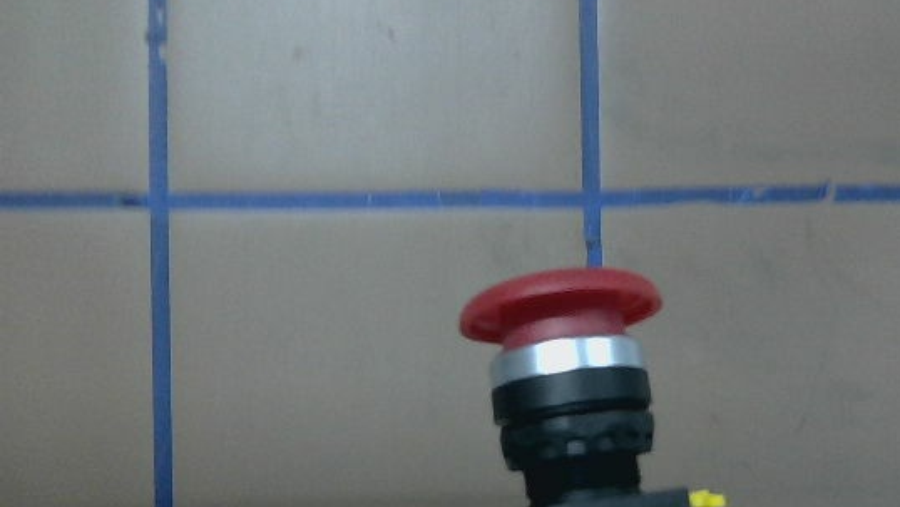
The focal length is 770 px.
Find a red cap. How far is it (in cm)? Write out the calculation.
Location: (566, 303)
Edge pixels: (461, 319), (656, 292)
Apparent span = √((656 - 461)² + (319 - 292)²) = 197 px
True span ≈ 4.1 cm
Depth = focal length × true span / apparent span = 770 × 4.1 / 197 = 16.0 cm
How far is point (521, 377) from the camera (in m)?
0.15
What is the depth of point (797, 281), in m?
0.43
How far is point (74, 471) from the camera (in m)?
0.43
